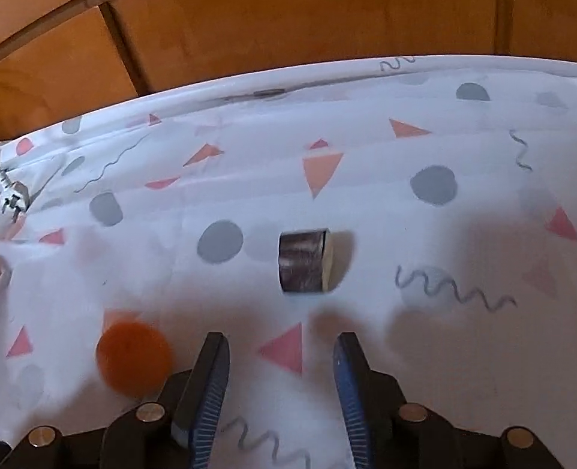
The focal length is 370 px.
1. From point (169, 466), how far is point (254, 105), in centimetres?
31.0 cm
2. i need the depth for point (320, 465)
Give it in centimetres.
13.3 cm
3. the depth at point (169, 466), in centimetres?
6.2 cm
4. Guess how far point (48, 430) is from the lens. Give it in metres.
0.062 m
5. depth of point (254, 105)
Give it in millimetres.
324 mm
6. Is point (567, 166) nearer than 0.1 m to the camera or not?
no
